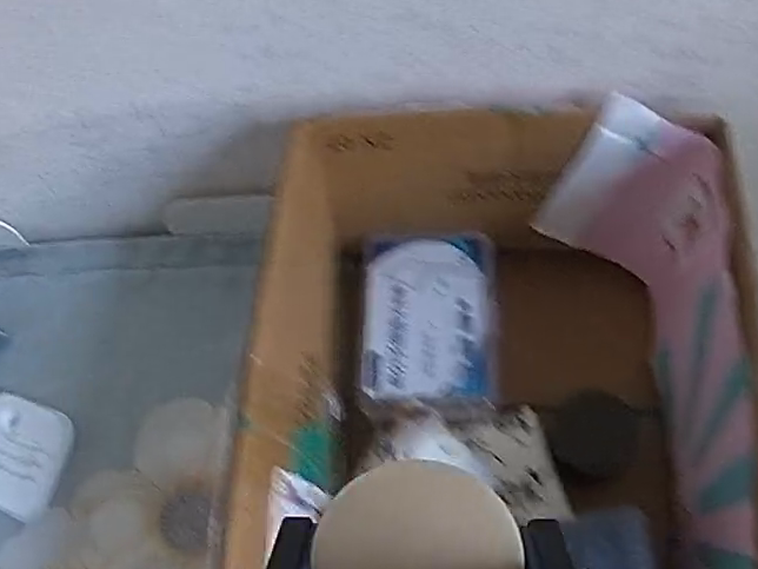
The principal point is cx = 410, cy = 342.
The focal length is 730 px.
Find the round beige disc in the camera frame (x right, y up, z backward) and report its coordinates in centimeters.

(0.1, -3.5, -11.3)

